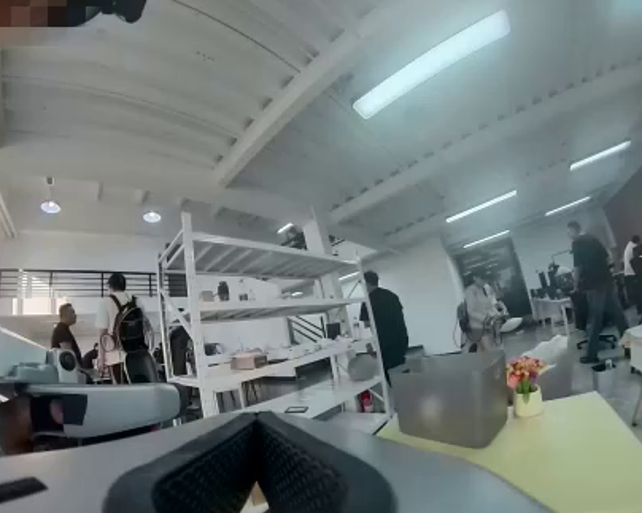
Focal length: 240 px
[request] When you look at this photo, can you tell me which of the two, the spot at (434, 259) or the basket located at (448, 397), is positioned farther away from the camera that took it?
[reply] spot at (434, 259)
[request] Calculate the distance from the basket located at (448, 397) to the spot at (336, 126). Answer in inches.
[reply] 93.7
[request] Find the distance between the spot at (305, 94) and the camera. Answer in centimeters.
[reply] 162.0
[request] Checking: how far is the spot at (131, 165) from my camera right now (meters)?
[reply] 1.659
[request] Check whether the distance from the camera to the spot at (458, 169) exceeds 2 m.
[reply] Yes.
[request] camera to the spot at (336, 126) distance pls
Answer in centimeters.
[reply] 231.3
